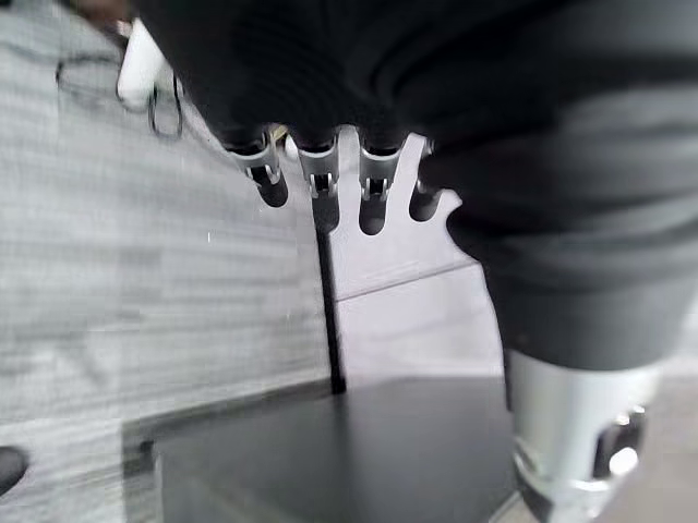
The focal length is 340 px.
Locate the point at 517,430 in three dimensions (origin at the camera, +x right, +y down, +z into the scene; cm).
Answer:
(4.1, 3.8, 8.6)

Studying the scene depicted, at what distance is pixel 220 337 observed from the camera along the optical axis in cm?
70.0

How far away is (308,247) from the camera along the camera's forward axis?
34.98 inches

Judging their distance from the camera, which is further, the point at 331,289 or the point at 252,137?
the point at 331,289

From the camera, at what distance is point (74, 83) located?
0.60m

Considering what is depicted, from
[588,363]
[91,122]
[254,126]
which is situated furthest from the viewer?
[91,122]

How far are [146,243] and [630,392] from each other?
28.58 inches

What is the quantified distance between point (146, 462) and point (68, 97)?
2.121ft

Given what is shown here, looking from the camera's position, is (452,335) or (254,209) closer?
(452,335)

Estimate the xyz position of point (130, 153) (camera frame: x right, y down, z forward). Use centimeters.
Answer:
(-42.2, -24.3, 63.8)

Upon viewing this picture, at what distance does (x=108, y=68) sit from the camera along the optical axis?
63.2 cm

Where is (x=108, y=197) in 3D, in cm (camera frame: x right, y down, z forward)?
(-43.9, -15.1, 60.5)

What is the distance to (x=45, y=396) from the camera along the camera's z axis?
0.51 m

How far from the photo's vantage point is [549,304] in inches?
2.46

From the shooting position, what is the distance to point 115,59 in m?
0.64

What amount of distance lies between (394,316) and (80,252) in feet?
1.92

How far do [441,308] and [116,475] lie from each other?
2.028 ft

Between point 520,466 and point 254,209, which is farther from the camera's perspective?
point 254,209

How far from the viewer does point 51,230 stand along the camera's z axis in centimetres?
54.5

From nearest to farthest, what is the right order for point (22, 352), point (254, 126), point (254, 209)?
1. point (254, 126)
2. point (22, 352)
3. point (254, 209)

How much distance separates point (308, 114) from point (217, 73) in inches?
0.81

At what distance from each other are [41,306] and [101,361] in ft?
0.39

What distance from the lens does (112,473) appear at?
21.43 inches
